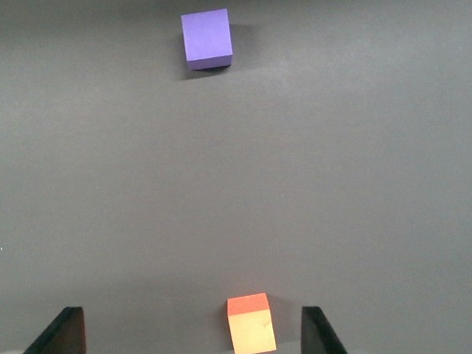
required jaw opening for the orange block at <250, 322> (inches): 2.4
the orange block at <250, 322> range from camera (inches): 20.8
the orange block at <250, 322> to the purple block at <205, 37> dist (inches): 15.7
